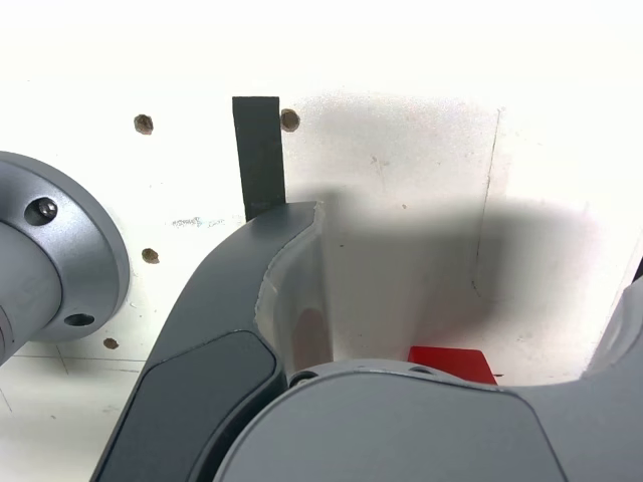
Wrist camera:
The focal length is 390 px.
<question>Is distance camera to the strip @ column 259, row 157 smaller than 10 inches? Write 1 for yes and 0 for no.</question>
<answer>1</answer>
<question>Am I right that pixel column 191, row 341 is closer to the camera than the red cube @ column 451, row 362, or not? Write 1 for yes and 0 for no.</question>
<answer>1</answer>
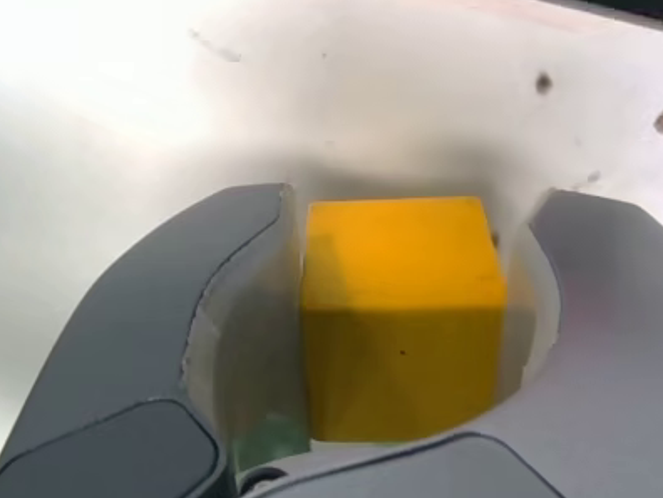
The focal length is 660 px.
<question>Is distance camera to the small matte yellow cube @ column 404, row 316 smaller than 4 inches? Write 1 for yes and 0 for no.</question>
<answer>0</answer>
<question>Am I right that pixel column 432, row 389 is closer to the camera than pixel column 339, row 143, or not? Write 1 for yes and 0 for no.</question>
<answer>1</answer>
